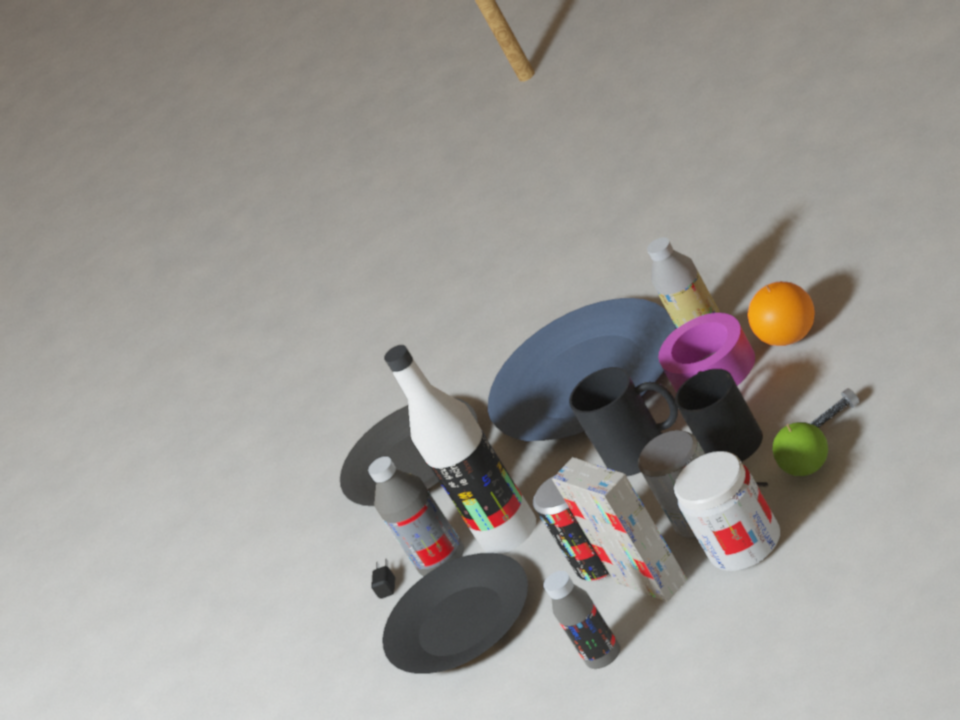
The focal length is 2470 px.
What distance separates the bottle seen at (414,517) from the camera (cm)?
Answer:
~299 cm.
what depth is the mug seen at (718,414) at
Use cm.
Answer:
~289 cm.
Planning a pinch grasp on the bottle seen at (414,517): how wide is it (cm)?
Answer:
~6 cm.
Determine whether the mug seen at (718,414) is wider than 9 cm.
Answer:
No.
I'd like the real length of the bottle seen at (414,517), please. Use cm.
Answer:
~16 cm.
Please estimate the real-world length of the mug seen at (718,414), taking its longest visible dimension. Use cm.
Answer:
~12 cm.
